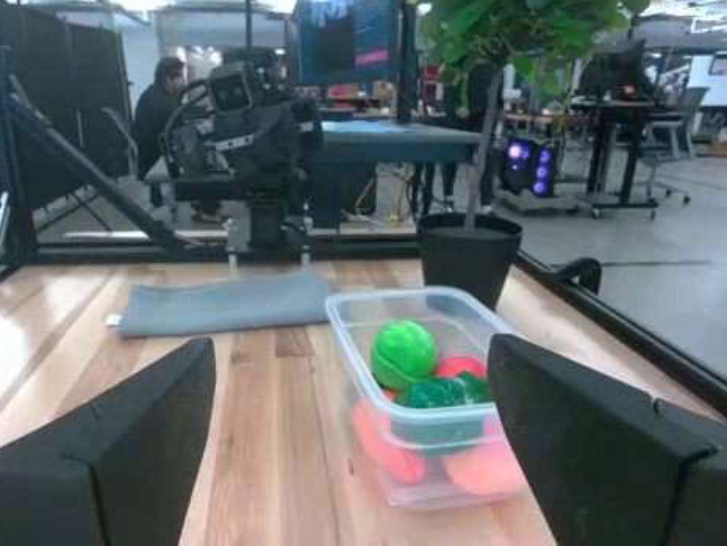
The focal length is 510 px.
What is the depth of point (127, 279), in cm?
69.0
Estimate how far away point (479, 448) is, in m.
0.289
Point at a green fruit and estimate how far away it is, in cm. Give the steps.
Location: (405, 349)
Endpoints: (371, 355), (436, 355)
Apparent size = 436 - 371 = 65 px
Actual size ≈ 4.6 cm
Distance = focal length * actual size / apparent size = 510 * 4.6 / 65 = 36.1 cm
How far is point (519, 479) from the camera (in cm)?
31.6
